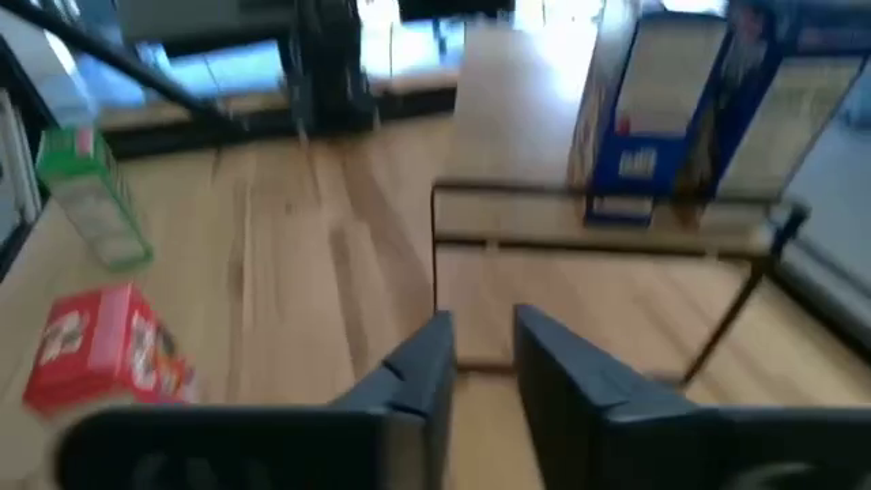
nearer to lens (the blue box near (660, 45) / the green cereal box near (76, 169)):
The blue box
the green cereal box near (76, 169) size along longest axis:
0.140 m
